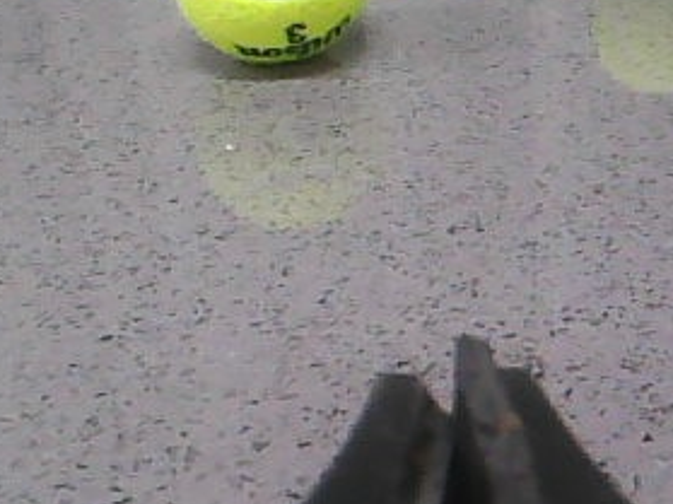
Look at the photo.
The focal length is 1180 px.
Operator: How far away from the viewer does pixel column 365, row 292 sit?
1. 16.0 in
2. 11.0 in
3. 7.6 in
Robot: 2
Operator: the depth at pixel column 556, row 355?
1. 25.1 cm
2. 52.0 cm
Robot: 1
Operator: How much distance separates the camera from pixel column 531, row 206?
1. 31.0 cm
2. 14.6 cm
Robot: 1
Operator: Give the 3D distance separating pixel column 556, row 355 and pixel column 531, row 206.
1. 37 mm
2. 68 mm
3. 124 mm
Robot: 2
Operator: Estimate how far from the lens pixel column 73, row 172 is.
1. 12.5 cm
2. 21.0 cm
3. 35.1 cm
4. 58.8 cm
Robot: 3
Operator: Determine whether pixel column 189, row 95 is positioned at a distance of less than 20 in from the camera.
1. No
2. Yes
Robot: 2
